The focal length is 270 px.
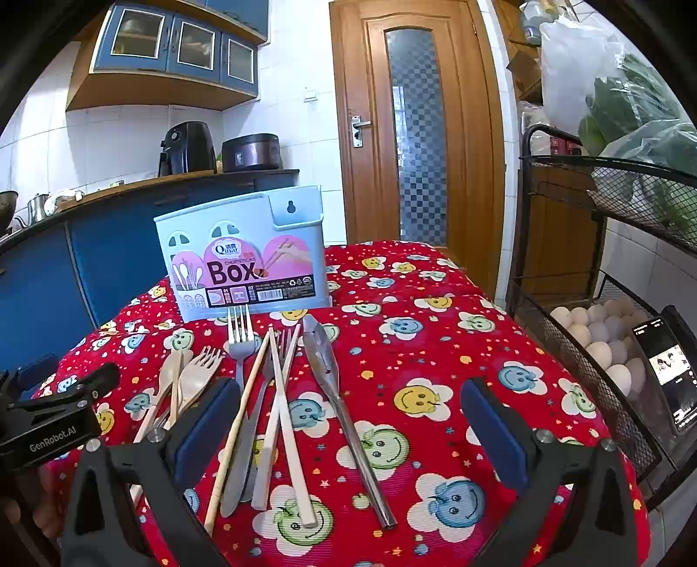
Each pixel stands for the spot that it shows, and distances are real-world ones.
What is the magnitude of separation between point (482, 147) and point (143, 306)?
147.0cm

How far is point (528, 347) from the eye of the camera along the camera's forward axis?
0.19 m

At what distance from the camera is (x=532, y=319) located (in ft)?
1.11

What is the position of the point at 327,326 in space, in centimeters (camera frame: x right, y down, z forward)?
(-2.0, 2.1, 24.4)

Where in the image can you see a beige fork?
(198, 380)

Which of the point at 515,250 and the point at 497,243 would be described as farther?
the point at 497,243

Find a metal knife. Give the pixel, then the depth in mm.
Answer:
(340, 401), 159 mm

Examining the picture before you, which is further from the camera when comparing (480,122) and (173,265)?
(480,122)

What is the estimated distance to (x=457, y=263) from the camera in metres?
1.37

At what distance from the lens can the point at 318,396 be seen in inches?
6.89

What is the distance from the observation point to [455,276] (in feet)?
1.15

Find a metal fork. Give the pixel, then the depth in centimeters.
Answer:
(241, 340), 23.8 centimeters

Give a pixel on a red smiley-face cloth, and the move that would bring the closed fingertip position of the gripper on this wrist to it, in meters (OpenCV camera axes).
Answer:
[436, 349], offset (0.067, 0.000, 0.071)

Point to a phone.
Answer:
[671,371]

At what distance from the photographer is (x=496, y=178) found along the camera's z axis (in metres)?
1.11

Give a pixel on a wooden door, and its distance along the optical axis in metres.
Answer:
[414,131], 1.123 metres

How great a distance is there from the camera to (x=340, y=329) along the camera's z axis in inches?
9.34

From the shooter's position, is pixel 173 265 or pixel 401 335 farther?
pixel 173 265

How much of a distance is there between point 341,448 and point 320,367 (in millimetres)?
73

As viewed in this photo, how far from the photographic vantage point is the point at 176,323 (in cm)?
30.1

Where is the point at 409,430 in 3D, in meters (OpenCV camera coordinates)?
(0.034, 0.072, 0.138)

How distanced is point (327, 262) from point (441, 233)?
1.07 m

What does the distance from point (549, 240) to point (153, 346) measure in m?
1.07
